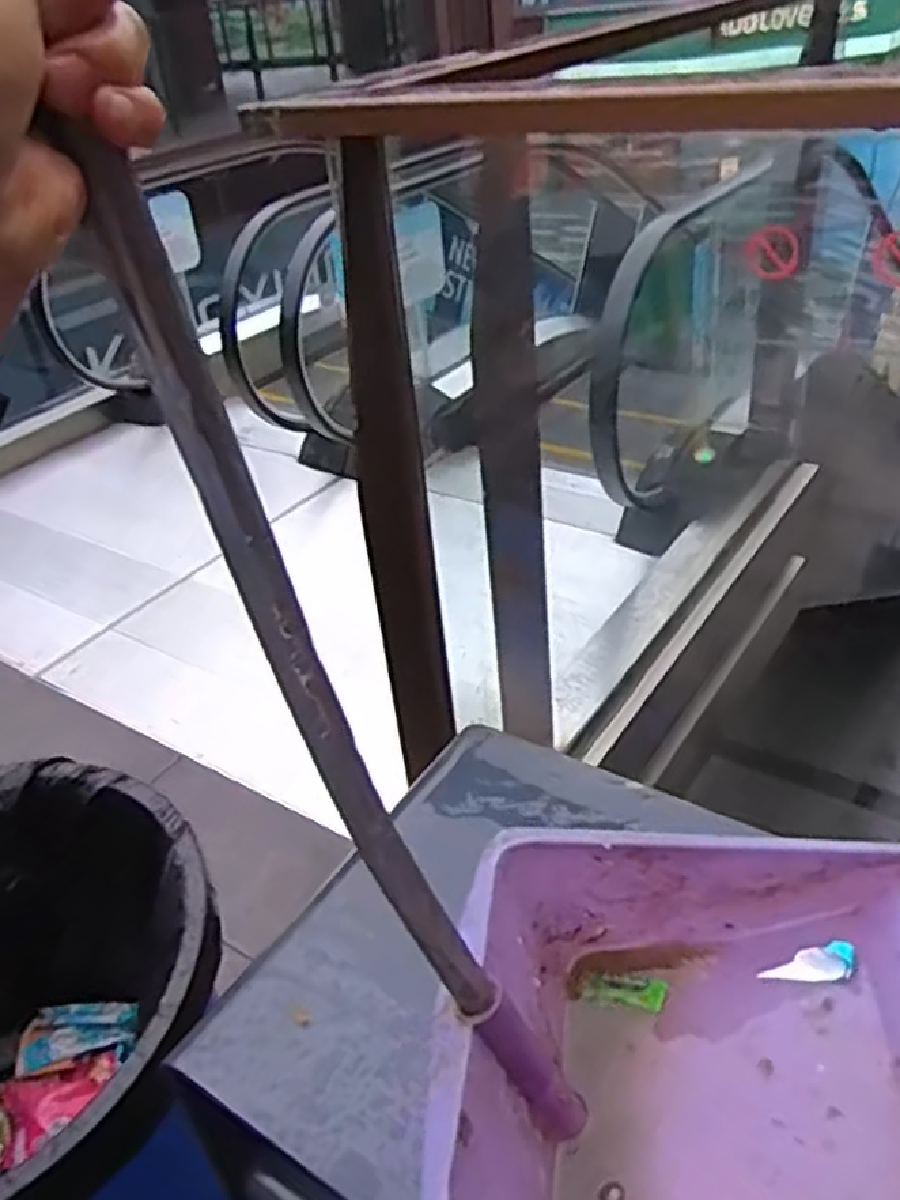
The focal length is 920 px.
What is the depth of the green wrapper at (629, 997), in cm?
53.3
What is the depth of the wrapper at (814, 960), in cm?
50.6
